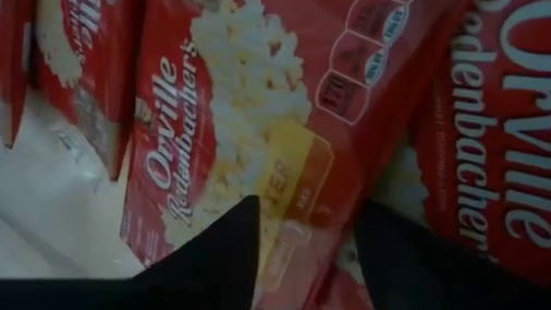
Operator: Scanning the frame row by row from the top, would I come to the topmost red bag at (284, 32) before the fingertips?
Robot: Yes.
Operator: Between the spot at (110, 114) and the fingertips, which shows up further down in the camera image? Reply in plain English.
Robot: The fingertips are further down in the camera image.
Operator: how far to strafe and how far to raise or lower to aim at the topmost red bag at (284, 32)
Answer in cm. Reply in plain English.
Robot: For a straight-on approach to the topmost red bag at (284, 32), shift the end effector 0.9 cm to the left and 5.3 cm up.
